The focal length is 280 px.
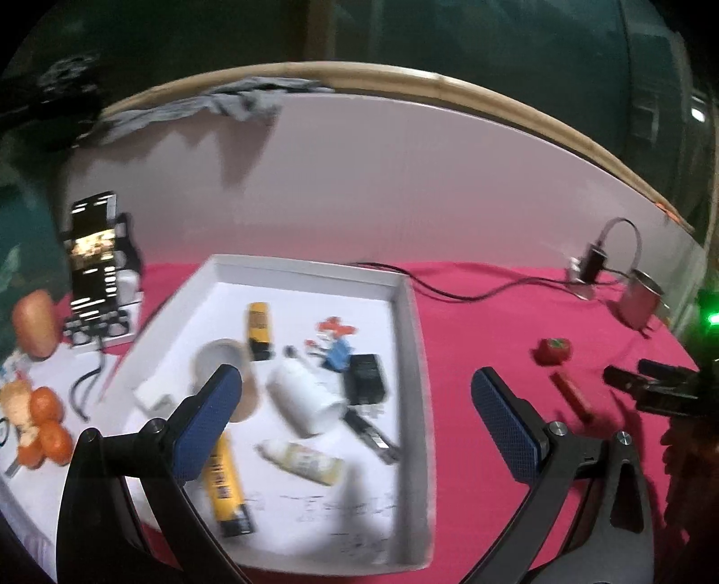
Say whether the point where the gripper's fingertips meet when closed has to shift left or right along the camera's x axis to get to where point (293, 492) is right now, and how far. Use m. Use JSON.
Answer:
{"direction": "left", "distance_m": 0.042}

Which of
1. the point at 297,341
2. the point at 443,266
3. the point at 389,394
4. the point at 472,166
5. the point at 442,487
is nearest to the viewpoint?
the point at 442,487

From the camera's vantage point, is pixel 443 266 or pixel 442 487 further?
pixel 443 266

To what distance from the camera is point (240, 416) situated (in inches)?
7.51

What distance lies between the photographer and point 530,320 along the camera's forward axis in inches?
13.14

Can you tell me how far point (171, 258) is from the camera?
366mm

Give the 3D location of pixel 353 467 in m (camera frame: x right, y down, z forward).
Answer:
(-0.001, 0.127, 0.174)

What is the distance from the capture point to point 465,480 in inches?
6.46

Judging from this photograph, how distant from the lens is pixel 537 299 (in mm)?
376

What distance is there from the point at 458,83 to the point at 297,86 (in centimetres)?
23.5

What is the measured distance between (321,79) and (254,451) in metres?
0.424

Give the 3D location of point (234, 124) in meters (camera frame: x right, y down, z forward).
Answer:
(-0.154, -0.217, 0.282)

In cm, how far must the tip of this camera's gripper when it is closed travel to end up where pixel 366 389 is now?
9.5

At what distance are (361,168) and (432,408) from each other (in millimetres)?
299

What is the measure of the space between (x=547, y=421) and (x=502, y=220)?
1.088 feet

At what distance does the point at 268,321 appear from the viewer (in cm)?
28.4

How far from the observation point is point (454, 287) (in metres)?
0.388

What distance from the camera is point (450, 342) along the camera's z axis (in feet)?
0.962

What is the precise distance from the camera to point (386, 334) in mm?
297

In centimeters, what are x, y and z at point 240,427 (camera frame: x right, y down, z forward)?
(-9.1, 10.6, 18.9)

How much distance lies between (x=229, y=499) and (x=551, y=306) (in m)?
0.473

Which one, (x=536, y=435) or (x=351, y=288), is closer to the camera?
(x=536, y=435)

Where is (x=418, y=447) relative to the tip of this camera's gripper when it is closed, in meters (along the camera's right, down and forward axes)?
(0.045, 0.073, 0.039)

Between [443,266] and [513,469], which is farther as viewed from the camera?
[443,266]

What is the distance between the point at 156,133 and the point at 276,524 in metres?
0.452

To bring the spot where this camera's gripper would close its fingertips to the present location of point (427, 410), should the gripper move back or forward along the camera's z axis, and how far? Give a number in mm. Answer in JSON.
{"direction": "forward", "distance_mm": 52}

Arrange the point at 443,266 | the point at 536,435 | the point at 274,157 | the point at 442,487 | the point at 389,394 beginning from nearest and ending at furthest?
the point at 536,435, the point at 442,487, the point at 389,394, the point at 274,157, the point at 443,266
